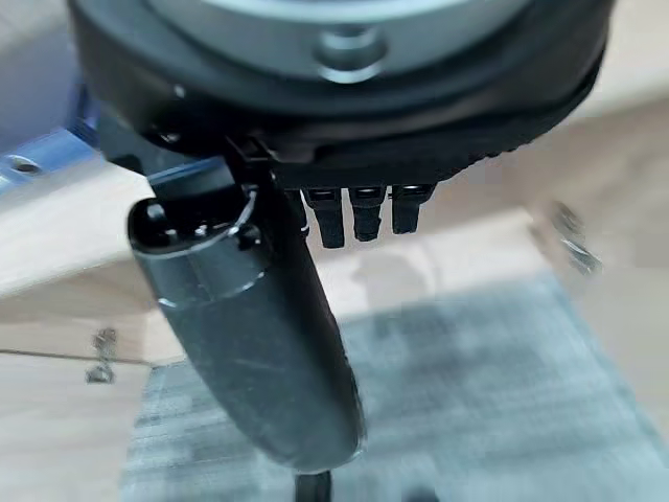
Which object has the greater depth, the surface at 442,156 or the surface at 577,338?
The surface at 577,338
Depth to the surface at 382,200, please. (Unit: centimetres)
Around 11.1 cm
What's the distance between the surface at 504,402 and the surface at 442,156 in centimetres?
Around 57.7 cm
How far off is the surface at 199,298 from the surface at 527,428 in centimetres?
Around 60.3 cm
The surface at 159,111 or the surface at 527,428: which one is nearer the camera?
The surface at 159,111
